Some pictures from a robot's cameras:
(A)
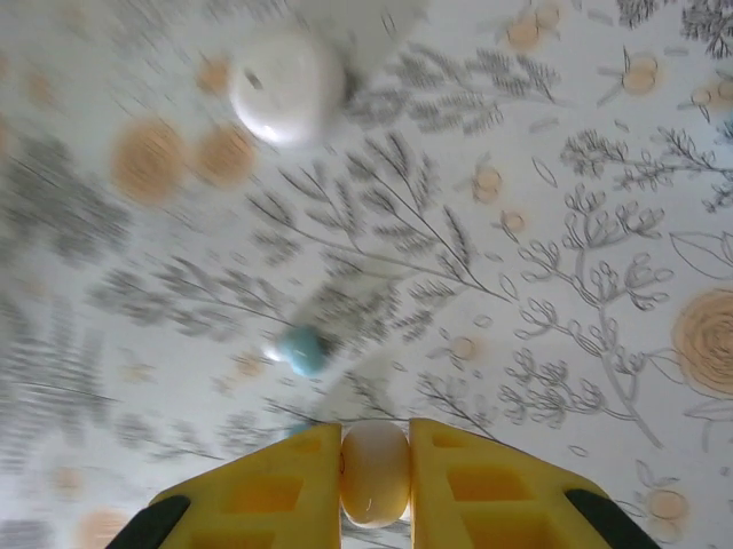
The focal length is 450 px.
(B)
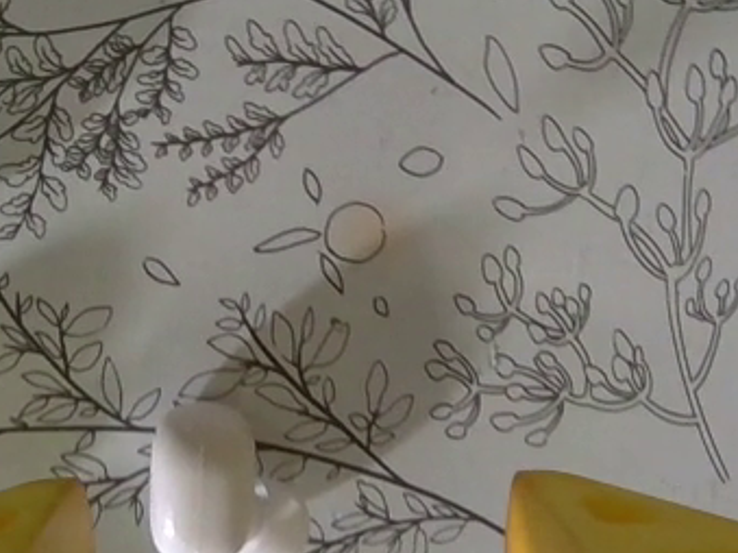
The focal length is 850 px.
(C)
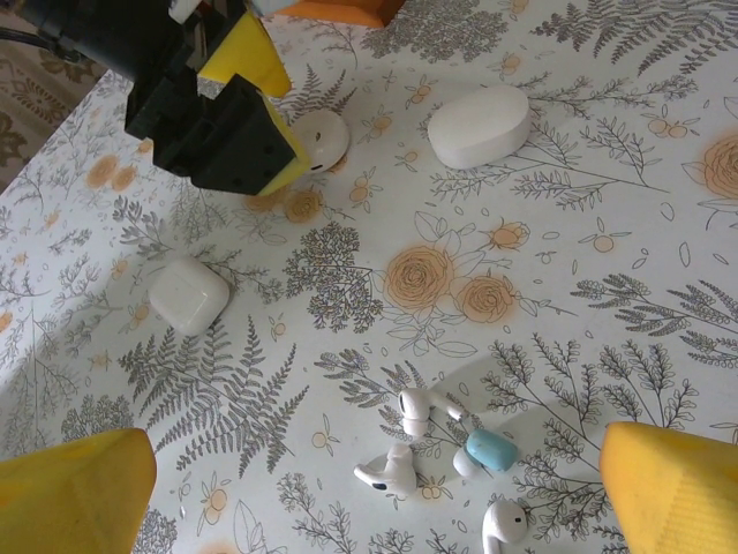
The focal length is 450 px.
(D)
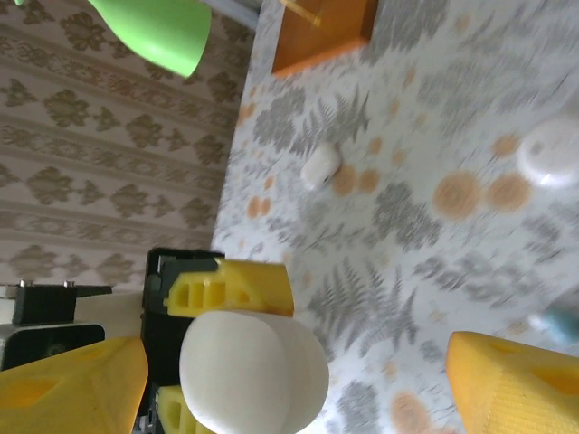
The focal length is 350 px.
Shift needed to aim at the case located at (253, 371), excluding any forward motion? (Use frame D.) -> To center the case located at (253, 371) on the tool axis, the gripper moves 1.3 centimetres left and 1.9 centimetres down.
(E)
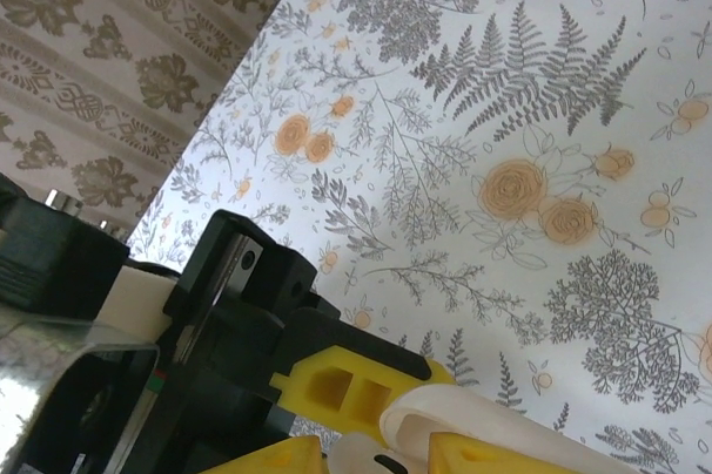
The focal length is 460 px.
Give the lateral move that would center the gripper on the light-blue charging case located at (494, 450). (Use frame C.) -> With respect to the gripper tips, the lateral displacement of the light-blue charging case located at (494, 450) is 5.2 centimetres right.
